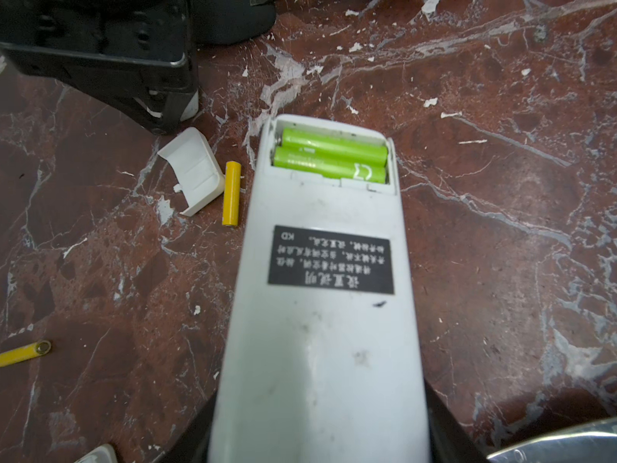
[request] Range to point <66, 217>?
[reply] 9.6 in
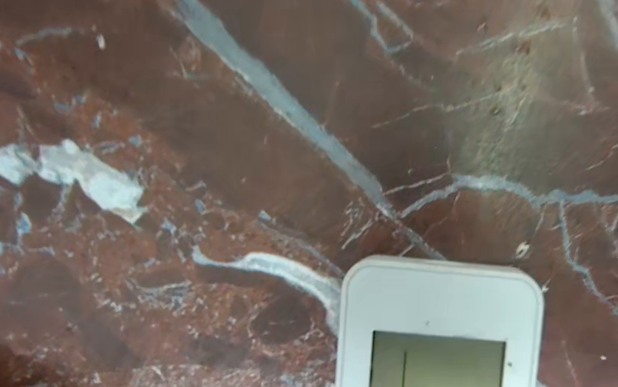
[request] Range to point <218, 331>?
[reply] 6.3 in
